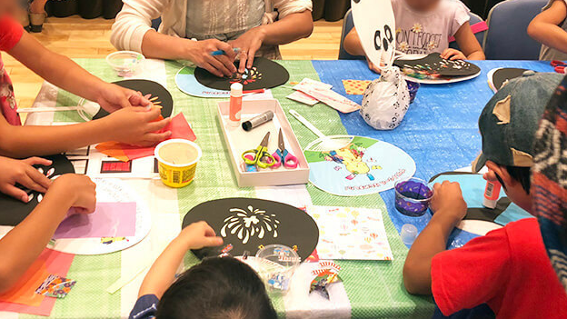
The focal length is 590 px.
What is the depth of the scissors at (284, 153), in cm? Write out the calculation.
Edges: (278, 130), (297, 166)
Actual span across the line of sight ≈ 10.4 cm
Span in pixels = √((297 - 278)² + (166 - 130)²) = 41 px
Distance = focal length · actual span / span in pixels = 590 · 10.4 / 41 = 149.7 cm
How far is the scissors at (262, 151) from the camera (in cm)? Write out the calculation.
Edges: (266, 132), (275, 164)
Actual span across the line of sight ≈ 8.4 cm
Span in pixels = √((275 - 266)² + (164 - 132)²) = 33 px
Distance = focal length · actual span / span in pixels = 590 · 8.4 / 33 = 150.2 cm
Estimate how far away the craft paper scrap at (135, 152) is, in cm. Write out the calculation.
Edges: (106, 155), (189, 124)
Actual span across the line of sight ≈ 23.3 cm
Span in pixels = √((189 - 106)² + (155 - 124)²) = 89 px
Distance = focal length · actual span / span in pixels = 590 · 23.3 / 89 = 154.5 cm
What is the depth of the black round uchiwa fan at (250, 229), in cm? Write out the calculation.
Edges: (181, 227), (319, 230)
Actual span across the line of sight ≈ 30.7 cm
Span in pixels = √((319 - 181)² + (230 - 227)²) = 138 px
Distance = focal length · actual span / span in pixels = 590 · 30.7 / 138 = 131.3 cm
